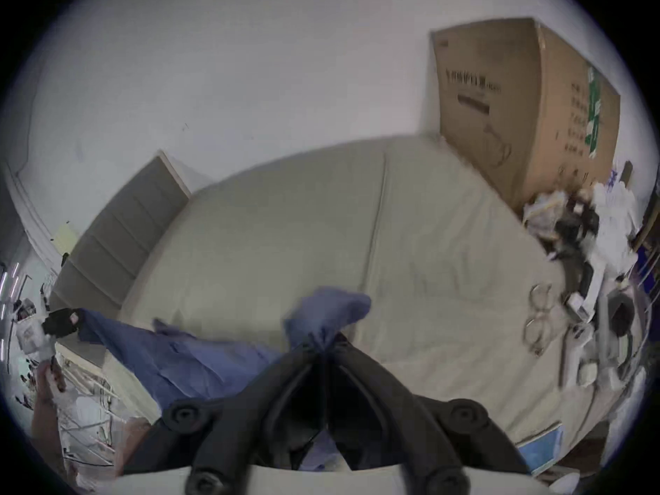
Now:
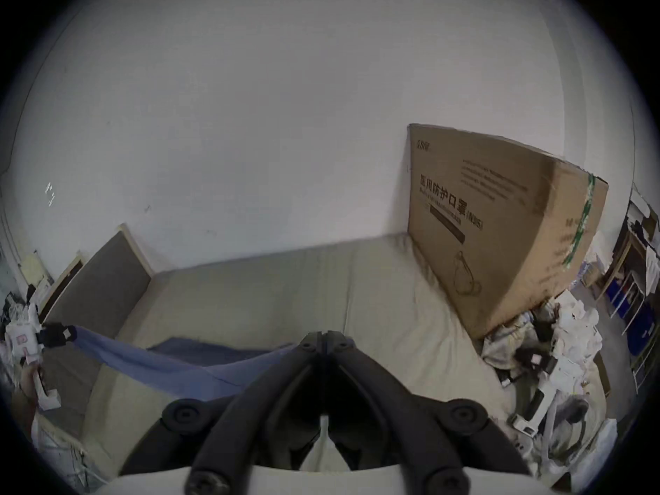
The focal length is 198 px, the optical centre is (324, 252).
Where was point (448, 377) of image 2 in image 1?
[492, 231]
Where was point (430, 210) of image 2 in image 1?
[458, 98]
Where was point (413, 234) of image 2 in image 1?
[446, 129]
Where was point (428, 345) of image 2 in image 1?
[467, 202]
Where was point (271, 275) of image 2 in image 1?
[307, 163]
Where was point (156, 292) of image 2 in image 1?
[193, 204]
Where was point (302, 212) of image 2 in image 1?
[336, 107]
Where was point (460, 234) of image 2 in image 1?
[485, 106]
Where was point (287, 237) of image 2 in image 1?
[322, 133]
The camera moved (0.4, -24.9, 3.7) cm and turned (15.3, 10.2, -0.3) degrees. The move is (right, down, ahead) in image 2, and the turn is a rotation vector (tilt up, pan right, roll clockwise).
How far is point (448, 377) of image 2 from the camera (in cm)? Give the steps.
In image 1: (492, 231)
Lens distortion: too large to triangulate
Depth by eye: about 35.9 cm
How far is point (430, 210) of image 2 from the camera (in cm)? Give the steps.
In image 1: (458, 98)
Lens distortion: too large to triangulate
Depth by eye: about 63.1 cm
